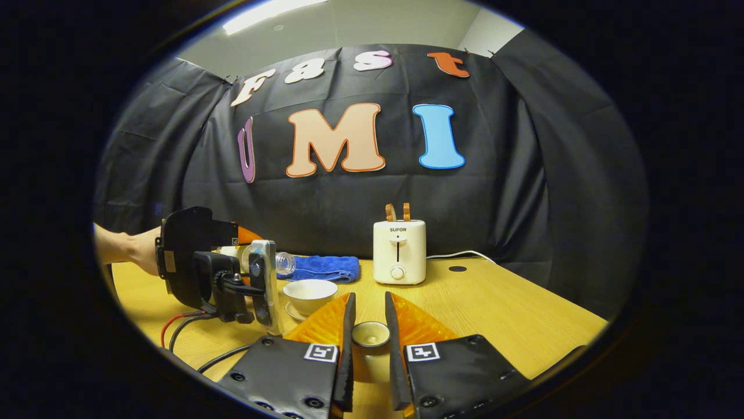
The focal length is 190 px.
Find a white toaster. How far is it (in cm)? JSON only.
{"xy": [399, 246], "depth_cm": 40.4}
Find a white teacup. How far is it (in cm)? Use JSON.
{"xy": [311, 293], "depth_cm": 26.3}
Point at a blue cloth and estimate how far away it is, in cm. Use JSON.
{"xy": [332, 268], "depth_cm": 47.1}
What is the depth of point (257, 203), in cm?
70.4
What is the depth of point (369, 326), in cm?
10.6
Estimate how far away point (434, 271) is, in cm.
50.1
